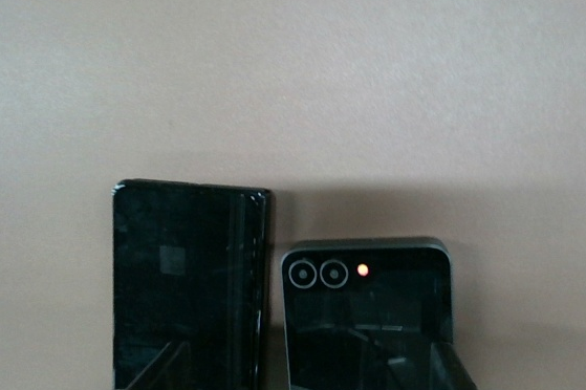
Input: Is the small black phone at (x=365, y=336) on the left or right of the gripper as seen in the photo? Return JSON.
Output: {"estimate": "right"}
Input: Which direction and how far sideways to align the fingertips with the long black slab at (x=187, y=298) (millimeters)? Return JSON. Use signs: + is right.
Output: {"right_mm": -57}
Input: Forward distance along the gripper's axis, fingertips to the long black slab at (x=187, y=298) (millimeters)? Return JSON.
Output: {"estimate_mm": 18}
